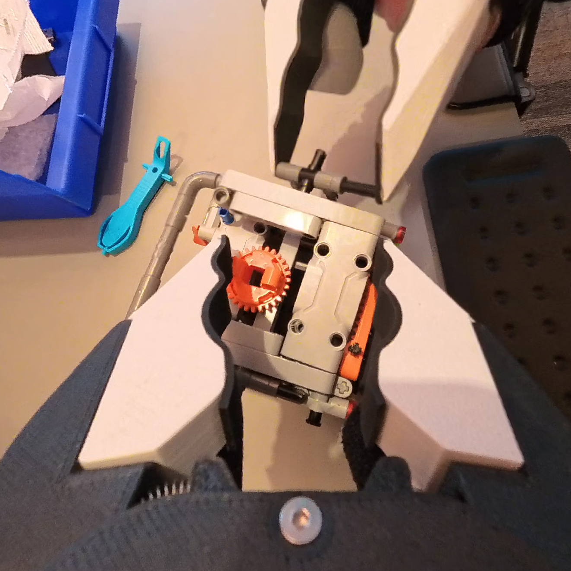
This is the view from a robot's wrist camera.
Question: Next: depth of the surface at 92,100 minus depth of the surface at 447,380. (Unit: centimetres) No need to be exact. Answer in JSON.
Answer: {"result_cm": 19}

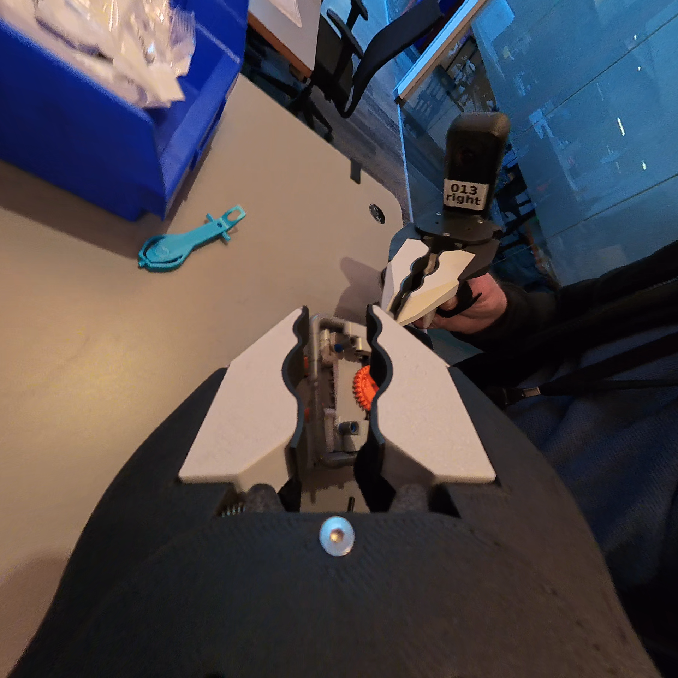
Question: Next: depth of the surface at 77,347 minus depth of the surface at 7,544. (Unit: centimetres) No need to be exact. Answer in JSON.
Answer: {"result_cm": 4}

